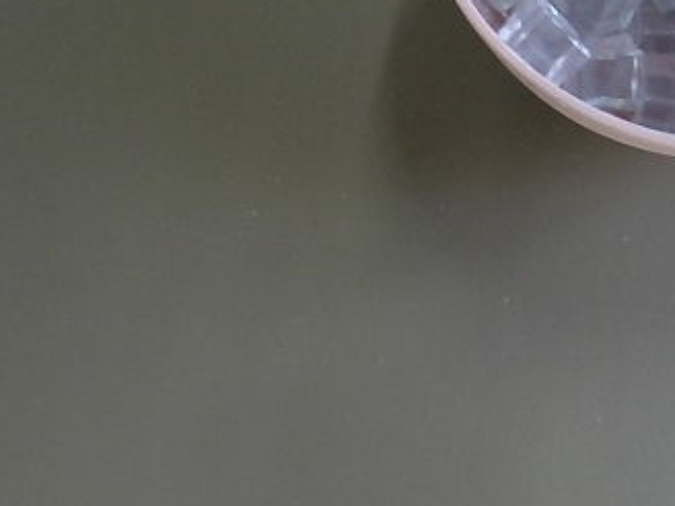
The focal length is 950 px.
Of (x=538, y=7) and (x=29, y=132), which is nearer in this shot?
(x=538, y=7)

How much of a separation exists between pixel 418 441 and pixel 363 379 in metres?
0.032

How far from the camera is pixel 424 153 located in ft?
1.238

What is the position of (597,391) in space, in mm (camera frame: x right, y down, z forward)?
(99, 53, 352)

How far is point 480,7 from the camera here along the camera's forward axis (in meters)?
0.325

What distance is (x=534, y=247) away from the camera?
0.364 m

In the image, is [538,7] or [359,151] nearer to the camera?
[538,7]

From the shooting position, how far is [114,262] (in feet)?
1.289

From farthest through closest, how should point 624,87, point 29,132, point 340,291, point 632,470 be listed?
point 29,132 → point 340,291 → point 632,470 → point 624,87

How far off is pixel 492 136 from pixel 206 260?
0.123 metres

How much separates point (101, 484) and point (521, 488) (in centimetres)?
16.2

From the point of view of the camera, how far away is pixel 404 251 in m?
0.373

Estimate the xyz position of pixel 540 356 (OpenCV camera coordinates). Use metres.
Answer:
(0.077, 0.040, 0.358)

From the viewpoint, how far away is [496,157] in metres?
0.372

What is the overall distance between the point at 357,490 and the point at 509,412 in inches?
2.57

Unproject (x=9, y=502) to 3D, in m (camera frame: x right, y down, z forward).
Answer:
(-0.127, 0.098, 0.386)

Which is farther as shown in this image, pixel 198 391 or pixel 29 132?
pixel 29 132

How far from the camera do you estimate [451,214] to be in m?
0.372

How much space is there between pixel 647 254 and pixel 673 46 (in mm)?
83

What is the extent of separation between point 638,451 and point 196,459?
170 mm

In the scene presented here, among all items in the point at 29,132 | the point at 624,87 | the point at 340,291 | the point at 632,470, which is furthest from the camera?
the point at 29,132

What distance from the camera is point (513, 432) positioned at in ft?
1.166

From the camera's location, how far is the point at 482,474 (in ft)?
1.166
